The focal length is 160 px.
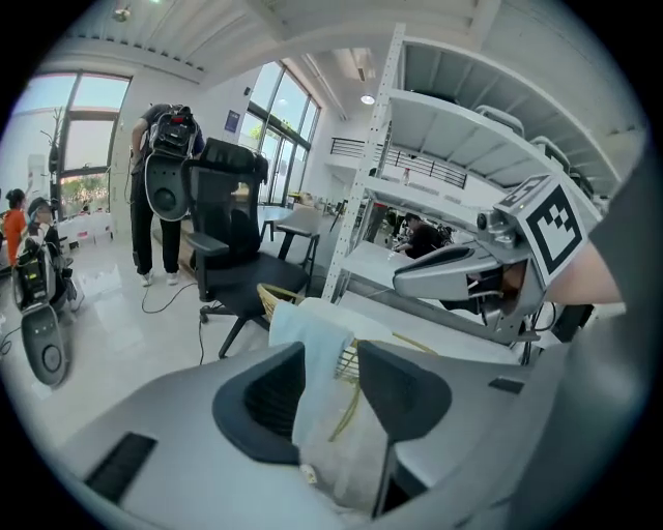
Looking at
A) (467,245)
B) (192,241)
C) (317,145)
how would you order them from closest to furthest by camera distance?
1. (467,245)
2. (192,241)
3. (317,145)

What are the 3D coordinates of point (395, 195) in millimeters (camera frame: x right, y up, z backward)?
(252, 265, -560)

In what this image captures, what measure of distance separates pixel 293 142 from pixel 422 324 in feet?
19.896

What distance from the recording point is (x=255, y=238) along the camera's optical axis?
1002 millimetres

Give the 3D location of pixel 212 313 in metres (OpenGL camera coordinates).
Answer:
(-0.766, -0.331, -0.851)

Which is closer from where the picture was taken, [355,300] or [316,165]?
[355,300]

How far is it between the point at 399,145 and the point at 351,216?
2.676 feet

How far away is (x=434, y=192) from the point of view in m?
5.106

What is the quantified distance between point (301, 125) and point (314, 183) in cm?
228.0

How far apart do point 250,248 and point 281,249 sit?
209 millimetres

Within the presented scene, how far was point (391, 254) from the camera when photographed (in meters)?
1.086

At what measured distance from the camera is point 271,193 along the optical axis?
4596 millimetres

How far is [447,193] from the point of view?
4988mm

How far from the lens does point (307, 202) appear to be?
579.9 cm

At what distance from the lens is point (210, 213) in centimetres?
69.3

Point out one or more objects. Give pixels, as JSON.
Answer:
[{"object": "garment", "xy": [320, 404]}]

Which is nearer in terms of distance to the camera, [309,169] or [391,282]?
[391,282]

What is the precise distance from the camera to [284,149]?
14.143ft
